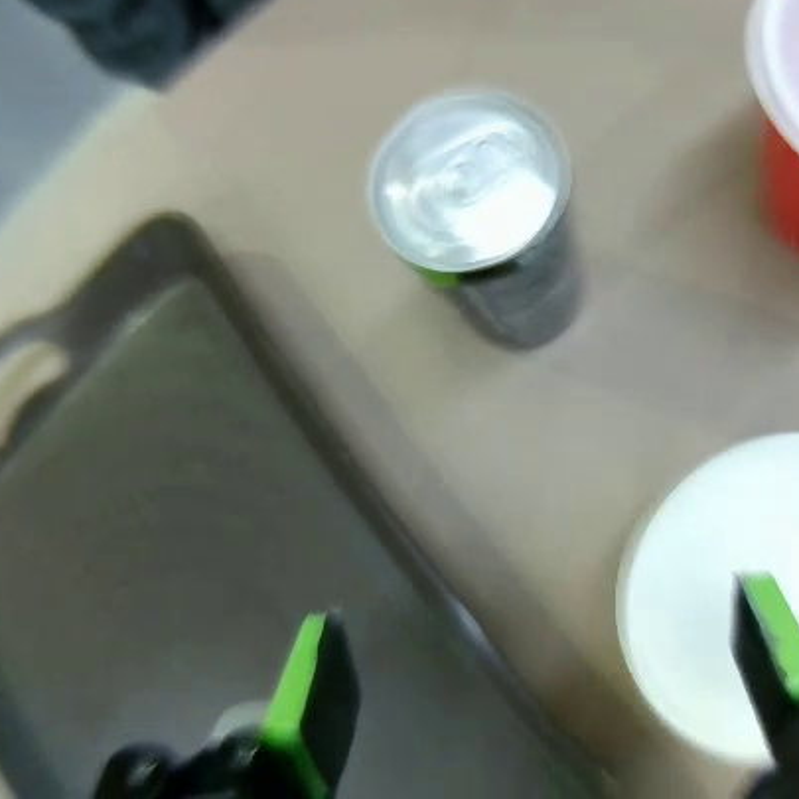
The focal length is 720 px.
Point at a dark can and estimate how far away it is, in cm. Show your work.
Position in the image: (470, 188)
Edge pixels: (429, 281), (562, 140)
Size in the image = sqrt((562 - 429)^2 + (281 - 140)^2) = 194 px
Real size: about 5.0 cm
Depth = focal length * real size / size in the image = 720 * 5.0 / 194 = 18.6 cm
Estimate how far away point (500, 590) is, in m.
0.267
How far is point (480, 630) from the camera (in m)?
0.256
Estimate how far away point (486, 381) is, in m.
0.284
